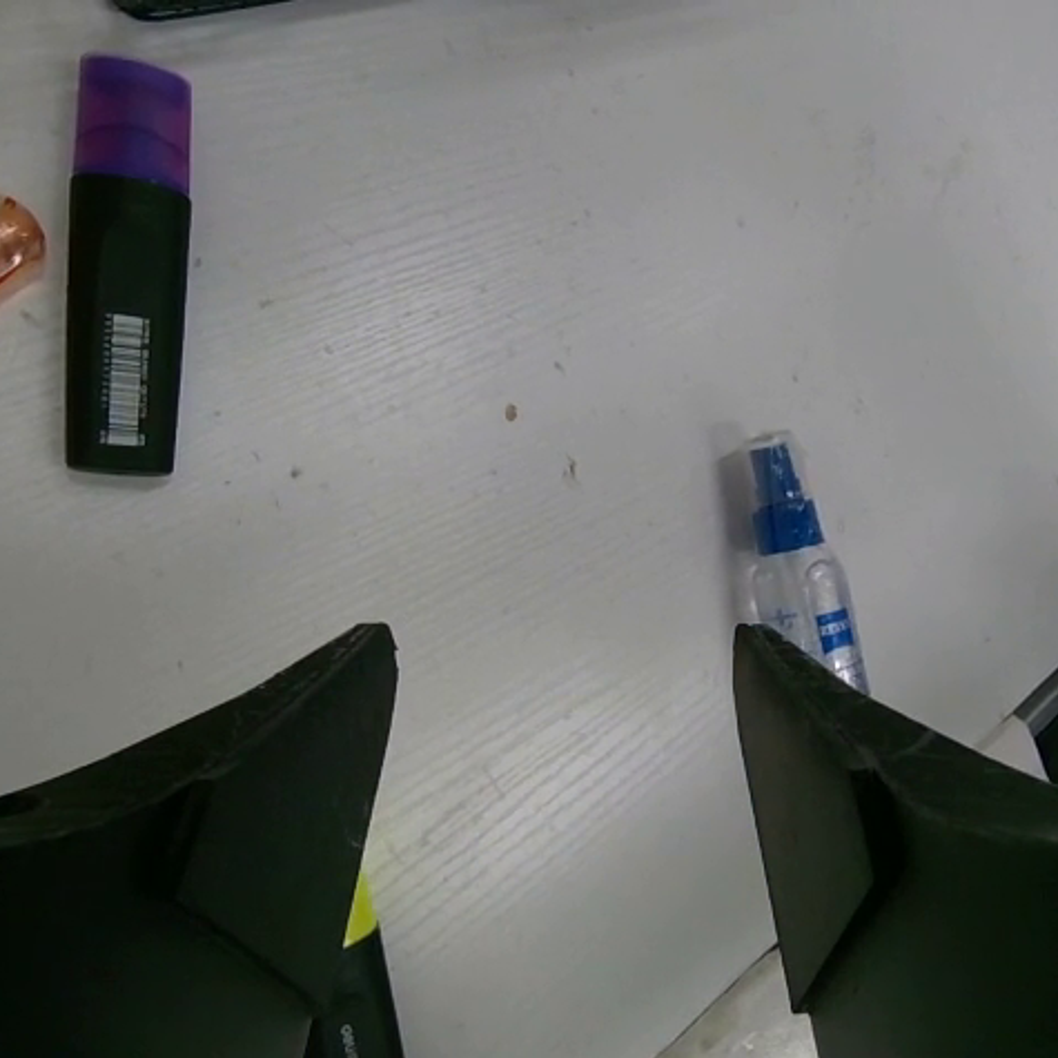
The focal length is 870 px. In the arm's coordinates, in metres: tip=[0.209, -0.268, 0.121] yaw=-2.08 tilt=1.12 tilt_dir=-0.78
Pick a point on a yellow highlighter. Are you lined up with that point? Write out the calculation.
Yellow highlighter: at (355, 1036)
Where the gripper would land if it went straight down: (379, 662)
Gap right in the picture ≈ -0.006 m
Gap up in the picture ≈ -0.095 m
Picture right, in the arm's axes = (cos(yaw), sin(yaw)) = (cos(-2.08), sin(-2.08)) = (-0.487, -0.873)
Picture up, in the arm's axes = (-sin(yaw), cos(yaw)) = (0.873, -0.487)
Move = gap right × picture right + gap up × picture up = -0.006 × (-0.487, -0.873) + (-0.095) × (0.873, -0.487) = (-0.080, 0.052) m
New position = tip + move = (0.209, -0.268) + (-0.080, 0.052) = (0.129, -0.216) m
Distance to move = √((-0.080)² + 0.052²) = 0.095 m
Lined up (within 0.02 m)? 0.095 ≥ 0.02, so no
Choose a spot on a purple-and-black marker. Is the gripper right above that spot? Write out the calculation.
Purple-and-black marker: at (128, 268)
Where the gripper would land if it went straight down: (379, 662)
Gap right in the picture ≈ -0.071 m
Gap up in the picture ≈ 0.097 m
Picture right, in the arm's axes = (cos(yaw), sin(yaw)) = (cos(-2.08), sin(-2.08)) = (-0.487, -0.873)
Picture up, in the arm's axes = (-sin(yaw), cos(yaw)) = (0.873, -0.487)
Move = gap right × picture right + gap up × picture up = -0.071 × (-0.487, -0.873) + 0.097 × (0.873, -0.487) = (0.119, 0.015) m
New position = tip + move = (0.209, -0.268) + (0.119, 0.015) = (0.328, -0.253) m
Distance to move = √(0.119² + 0.015²) = 0.120 m
Lined up (within 0.02 m)? 0.120 ≥ 0.02, so no
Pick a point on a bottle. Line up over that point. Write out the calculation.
Bottle: at (796, 580)
Where the gripper would land if it went straight down: (379, 662)
Gap right in the picture ≈ 0.137 m
Gap up in the picture ≈ 0.030 m
Picture right, in the arm's axes = (cos(yaw), sin(yaw)) = (cos(-2.08), sin(-2.08)) = (-0.487, -0.873)
Picture up, in the arm's axes = (-sin(yaw), cos(yaw)) = (0.873, -0.487)
Move = gap right × picture right + gap up × picture up = 0.137 × (-0.487, -0.873) + 0.030 × (0.873, -0.487) = (-0.041, -0.134) m
New position = tip + move = (0.209, -0.268) + (-0.041, -0.134) = (0.168, -0.402) m
Distance to move = √((-0.041)² + (-0.134)²) = 0.140 m
Lined up to begin with (within 0.02 m)? 0.140 ≥ 0.02, so no
